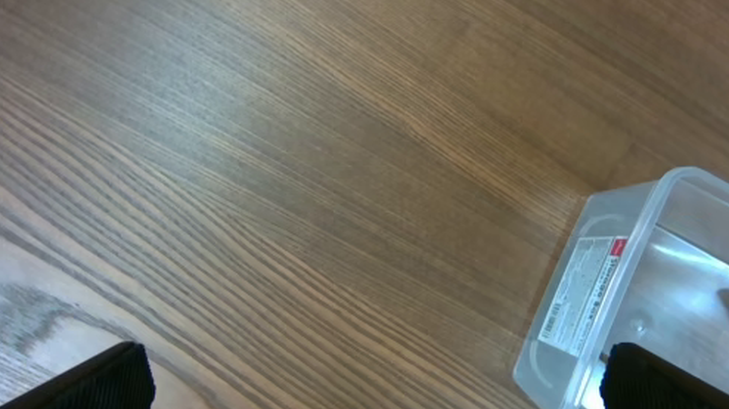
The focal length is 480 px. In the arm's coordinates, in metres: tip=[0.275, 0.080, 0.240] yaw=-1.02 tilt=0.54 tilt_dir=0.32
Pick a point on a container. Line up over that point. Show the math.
Container: pixel (681, 247)
Spot straight below the gripper: (332, 264)
Gap right in the image: about 0.280 m
Gap up in the image: about 0.014 m
Image right, in the arm's axes = (cos(yaw), sin(yaw)) = (cos(-1.02), sin(-1.02)) = (0.523, -0.852)
Image up, in the arm's axes = (-sin(yaw), cos(yaw)) = (0.852, 0.523)
Move = gap right * image right + gap up * image up = 0.280 * (0.523, -0.852) + 0.014 * (0.852, 0.523) = (0.158, -0.231) m
Goal = tip + move = (0.275, 0.080) + (0.158, -0.231) = (0.433, -0.151) m
Distance to move = sqrt(0.158^2 + (-0.231)^2) = 0.280 m
Lined up before moving (within 0.02 m)? 0.280 >= 0.02, so no
